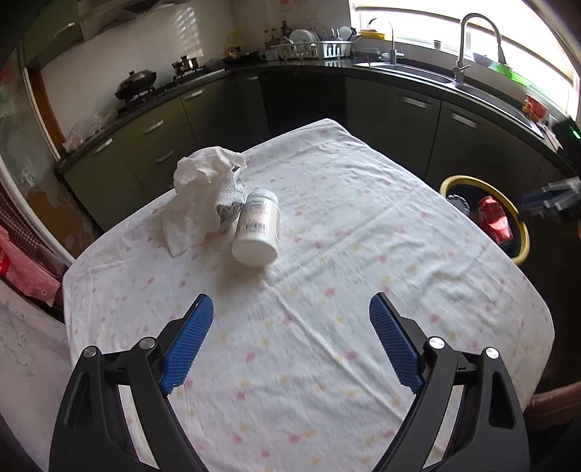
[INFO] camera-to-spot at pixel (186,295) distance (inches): 8.9
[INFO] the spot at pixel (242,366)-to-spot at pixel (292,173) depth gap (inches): 6.5
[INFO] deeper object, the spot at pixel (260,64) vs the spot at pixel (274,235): spot at pixel (260,64)
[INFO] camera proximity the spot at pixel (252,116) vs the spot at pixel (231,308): spot at pixel (231,308)
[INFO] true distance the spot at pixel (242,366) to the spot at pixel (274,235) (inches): 5.0
